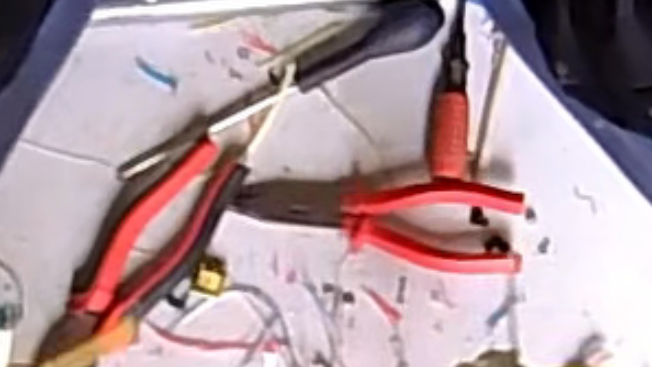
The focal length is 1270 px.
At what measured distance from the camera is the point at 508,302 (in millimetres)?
764

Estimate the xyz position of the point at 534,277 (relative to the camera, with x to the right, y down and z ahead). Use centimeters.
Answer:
(12.7, 5.7, 76.8)

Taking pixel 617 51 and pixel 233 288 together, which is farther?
pixel 233 288

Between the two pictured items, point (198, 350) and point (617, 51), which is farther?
point (198, 350)

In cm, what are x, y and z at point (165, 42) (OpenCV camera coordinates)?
(-10.1, -8.9, 80.0)

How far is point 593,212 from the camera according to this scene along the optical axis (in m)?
0.772

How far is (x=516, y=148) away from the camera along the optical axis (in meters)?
0.784

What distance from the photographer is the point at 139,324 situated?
0.762 meters

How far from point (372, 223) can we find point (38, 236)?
203 mm

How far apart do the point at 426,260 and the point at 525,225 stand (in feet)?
0.233

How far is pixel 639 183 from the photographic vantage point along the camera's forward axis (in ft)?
2.495

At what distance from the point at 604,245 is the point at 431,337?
0.121m

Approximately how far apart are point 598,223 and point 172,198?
259mm

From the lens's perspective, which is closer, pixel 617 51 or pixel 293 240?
pixel 617 51

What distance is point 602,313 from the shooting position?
760mm

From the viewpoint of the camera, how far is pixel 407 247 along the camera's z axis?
0.750m

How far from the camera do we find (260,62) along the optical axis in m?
0.803

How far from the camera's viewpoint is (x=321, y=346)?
757 millimetres

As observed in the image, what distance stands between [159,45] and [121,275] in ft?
0.486

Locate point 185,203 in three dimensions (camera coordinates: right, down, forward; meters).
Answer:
(-0.084, 0.012, 0.764)

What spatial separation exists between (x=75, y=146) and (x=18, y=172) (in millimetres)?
38
